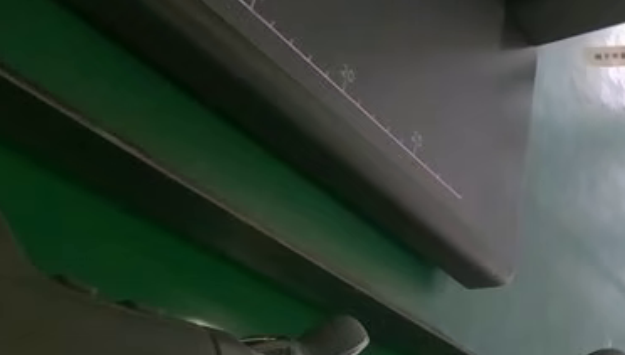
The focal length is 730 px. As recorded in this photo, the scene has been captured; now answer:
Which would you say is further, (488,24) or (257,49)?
(488,24)

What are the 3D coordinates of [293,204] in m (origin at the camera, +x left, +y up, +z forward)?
(0.006, -0.011, 0.303)

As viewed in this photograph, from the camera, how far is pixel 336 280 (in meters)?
0.318

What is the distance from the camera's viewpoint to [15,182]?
25.4 centimetres

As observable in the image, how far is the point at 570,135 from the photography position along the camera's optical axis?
1.663 ft

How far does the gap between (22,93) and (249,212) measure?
0.090 metres

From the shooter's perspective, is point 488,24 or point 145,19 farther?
point 488,24

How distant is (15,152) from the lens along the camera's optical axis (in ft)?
0.836

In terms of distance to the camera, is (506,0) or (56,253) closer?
(56,253)

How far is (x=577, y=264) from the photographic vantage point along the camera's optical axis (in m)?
0.493

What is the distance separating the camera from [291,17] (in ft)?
0.874

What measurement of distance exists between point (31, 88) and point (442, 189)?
6.68 inches

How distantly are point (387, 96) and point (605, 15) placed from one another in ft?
0.512

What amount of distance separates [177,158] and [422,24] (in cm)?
13.1

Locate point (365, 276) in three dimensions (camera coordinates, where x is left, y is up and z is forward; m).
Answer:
(-0.025, -0.045, 0.329)

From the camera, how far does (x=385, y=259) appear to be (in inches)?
13.39

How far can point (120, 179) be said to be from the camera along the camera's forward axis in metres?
0.265

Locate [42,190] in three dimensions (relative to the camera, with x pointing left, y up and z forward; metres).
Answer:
(0.087, -0.005, 0.260)

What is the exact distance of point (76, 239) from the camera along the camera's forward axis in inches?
10.46

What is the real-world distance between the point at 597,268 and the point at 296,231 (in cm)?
31.5
